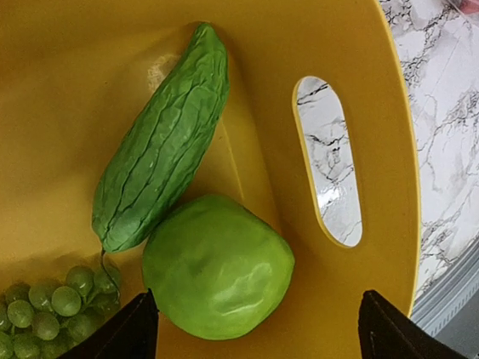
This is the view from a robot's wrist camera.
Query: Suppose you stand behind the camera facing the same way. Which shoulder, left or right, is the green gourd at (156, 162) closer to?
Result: Left
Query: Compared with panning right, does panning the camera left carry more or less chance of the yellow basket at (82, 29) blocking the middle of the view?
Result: More
